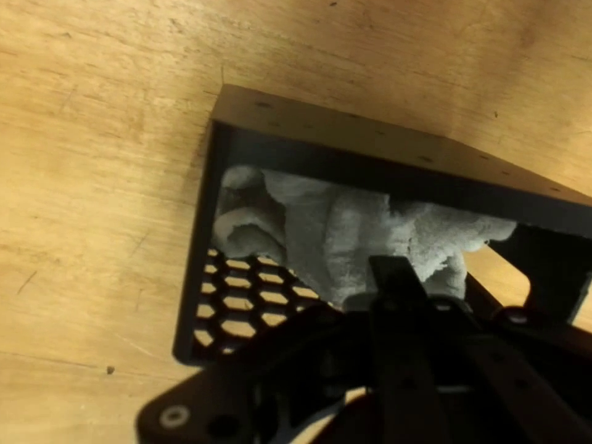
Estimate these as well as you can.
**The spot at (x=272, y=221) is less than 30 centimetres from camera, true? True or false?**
True.

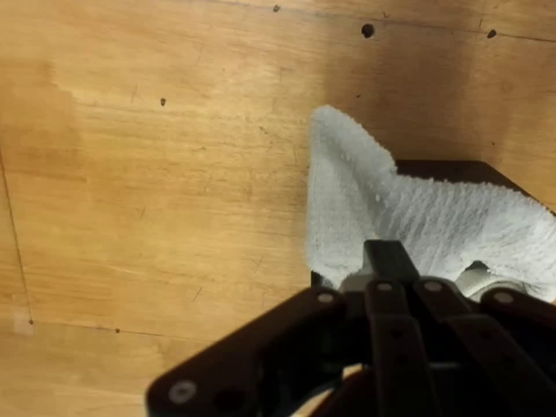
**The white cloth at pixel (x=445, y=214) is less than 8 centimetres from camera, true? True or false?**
False.

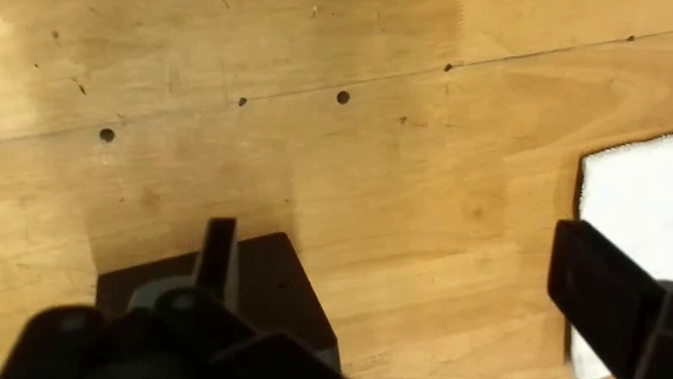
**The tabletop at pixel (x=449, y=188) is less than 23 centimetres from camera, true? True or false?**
False.

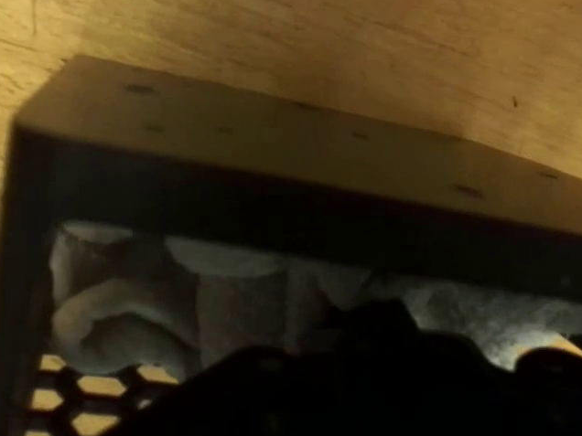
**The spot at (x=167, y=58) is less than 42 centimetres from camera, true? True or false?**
True.

